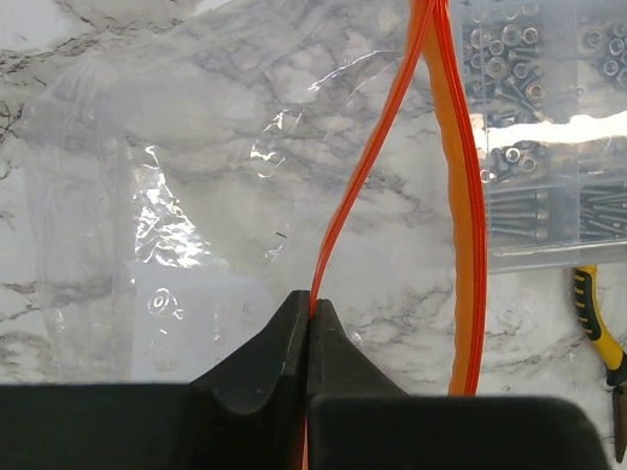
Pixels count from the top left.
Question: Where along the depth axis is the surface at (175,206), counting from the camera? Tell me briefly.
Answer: Roughly 32.2 cm from the viewpoint.

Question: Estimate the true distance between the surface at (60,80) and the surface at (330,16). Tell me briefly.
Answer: Around 18.1 cm, point to point.

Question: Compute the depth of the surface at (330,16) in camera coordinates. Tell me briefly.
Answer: Roughly 30.3 cm.

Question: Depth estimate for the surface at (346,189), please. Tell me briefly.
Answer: 31.4 cm or so.

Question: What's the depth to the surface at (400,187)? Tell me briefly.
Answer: Around 31.4 cm.

